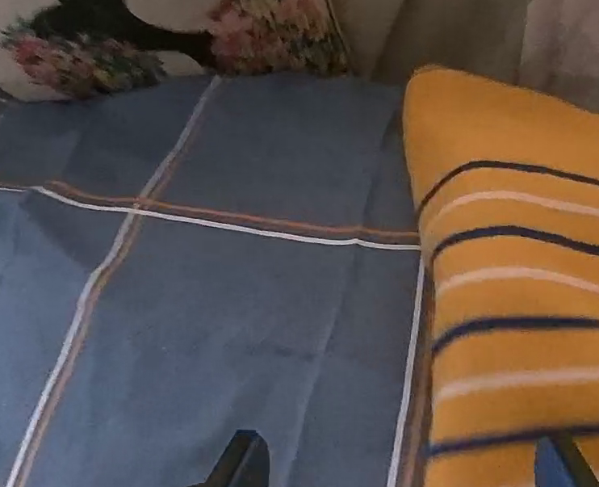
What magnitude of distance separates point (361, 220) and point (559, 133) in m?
0.129

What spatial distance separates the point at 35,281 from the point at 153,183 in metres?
0.104

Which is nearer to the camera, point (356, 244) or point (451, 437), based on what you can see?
point (451, 437)

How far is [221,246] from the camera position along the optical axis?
29.3 centimetres

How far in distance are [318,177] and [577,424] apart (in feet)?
0.723

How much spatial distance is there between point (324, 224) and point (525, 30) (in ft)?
0.757

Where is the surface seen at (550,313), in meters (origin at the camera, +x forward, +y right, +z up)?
(0.175, 0.098, -0.027)

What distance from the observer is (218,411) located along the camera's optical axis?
226 mm

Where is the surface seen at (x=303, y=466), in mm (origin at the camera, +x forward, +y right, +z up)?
(204, -1, -98)

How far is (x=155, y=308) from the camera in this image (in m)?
0.268

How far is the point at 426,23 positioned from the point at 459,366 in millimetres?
334

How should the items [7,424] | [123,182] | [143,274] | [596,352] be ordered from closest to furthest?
[596,352]
[7,424]
[143,274]
[123,182]

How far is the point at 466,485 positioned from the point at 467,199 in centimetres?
12.7

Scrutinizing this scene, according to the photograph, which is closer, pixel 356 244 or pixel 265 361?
pixel 265 361

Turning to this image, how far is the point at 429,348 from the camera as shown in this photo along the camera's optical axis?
235 mm

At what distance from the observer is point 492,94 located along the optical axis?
11.61 inches

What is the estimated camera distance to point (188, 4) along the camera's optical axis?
325 mm

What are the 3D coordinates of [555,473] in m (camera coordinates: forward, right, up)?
(0.086, 0.053, -0.048)

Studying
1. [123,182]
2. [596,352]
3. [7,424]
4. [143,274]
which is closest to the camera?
[596,352]

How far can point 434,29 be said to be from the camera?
1.323 ft

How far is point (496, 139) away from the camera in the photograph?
9.59 inches

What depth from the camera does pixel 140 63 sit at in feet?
1.237

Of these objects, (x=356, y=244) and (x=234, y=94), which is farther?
(x=234, y=94)
